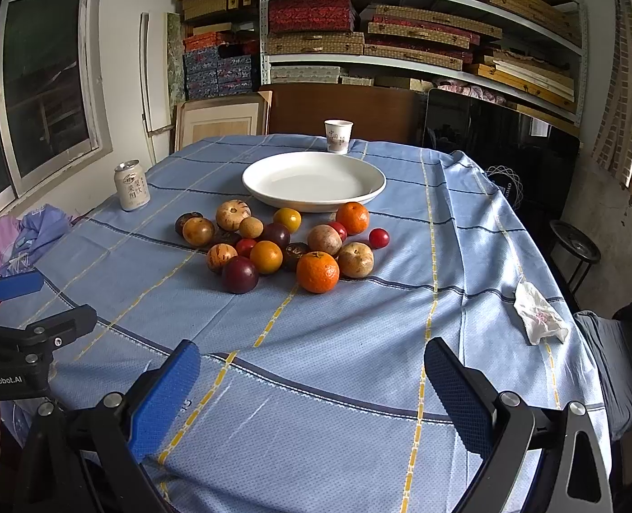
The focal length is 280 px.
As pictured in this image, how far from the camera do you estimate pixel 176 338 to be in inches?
8.99

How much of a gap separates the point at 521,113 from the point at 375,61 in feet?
2.707

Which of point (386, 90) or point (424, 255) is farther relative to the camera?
point (386, 90)

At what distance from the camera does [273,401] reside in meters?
0.186

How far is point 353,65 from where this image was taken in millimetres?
1309

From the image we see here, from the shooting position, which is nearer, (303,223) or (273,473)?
(273,473)

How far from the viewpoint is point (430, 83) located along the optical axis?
1261 mm

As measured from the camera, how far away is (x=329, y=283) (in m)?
0.289

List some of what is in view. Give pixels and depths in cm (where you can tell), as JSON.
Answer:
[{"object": "crumpled tissue", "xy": [538, 314], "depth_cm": 25.0}, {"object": "paper cup", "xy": [338, 136], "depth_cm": 66.4}, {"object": "empty white plate", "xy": [267, 192]}, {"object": "dark plum", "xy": [240, 274], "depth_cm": 28.3}, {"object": "drink can", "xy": [132, 186], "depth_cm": 43.3}]

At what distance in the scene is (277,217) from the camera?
375 mm

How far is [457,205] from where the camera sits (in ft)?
1.582

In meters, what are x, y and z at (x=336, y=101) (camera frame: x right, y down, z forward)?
(0.113, -0.841, 1.342)

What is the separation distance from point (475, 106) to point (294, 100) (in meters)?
0.973

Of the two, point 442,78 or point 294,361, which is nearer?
point 294,361

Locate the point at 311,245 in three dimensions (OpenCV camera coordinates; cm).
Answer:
(-0.5, -1.3, 32.5)

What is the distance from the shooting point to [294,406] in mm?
185

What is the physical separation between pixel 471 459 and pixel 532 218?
1.637 meters

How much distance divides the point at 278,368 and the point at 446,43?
1.579m
